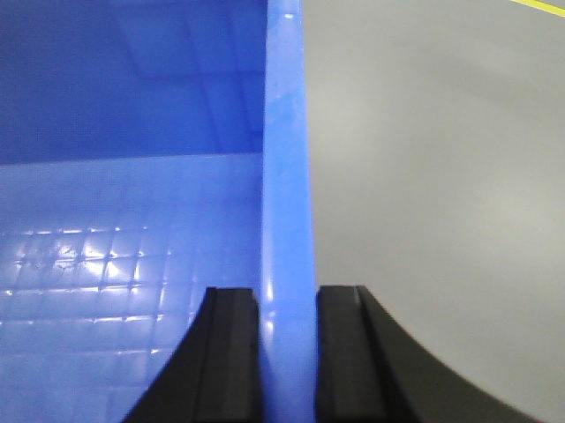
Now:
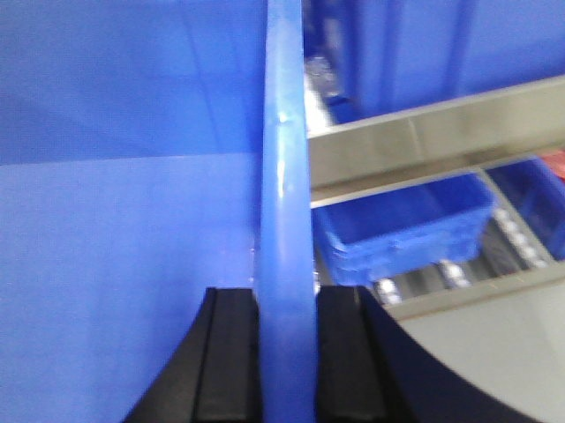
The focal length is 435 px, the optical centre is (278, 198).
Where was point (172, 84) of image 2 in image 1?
[171, 81]
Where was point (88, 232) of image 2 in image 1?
[87, 230]
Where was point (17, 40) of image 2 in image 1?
[14, 36]
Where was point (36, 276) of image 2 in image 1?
[34, 274]
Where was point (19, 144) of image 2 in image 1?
[17, 142]
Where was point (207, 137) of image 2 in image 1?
[206, 135]
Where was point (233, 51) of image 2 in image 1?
[232, 48]
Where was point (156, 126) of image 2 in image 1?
[155, 123]
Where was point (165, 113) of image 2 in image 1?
[164, 110]
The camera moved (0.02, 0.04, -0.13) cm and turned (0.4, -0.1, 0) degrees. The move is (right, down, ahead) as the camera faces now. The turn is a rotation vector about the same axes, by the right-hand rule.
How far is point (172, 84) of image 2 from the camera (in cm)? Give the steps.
In image 1: (171, 81)
Lens distortion: small
Corrected for the turn = (171, 81) rotated by (-0.4, 0.1, 0) degrees = (172, 84)
Shift in x = 172 − 172 = 0 px, too small to triangulate
Estimated depth ≈ 28.9 cm
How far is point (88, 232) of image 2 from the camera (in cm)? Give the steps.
In image 1: (87, 230)
Lens distortion: small
Corrected for the turn = (87, 230) rotated by (-0.4, 0.1, 0) degrees = (88, 233)
Shift in y = 233 − 232 = 1 px, too small to triangulate
Estimated depth ≈ 31.4 cm
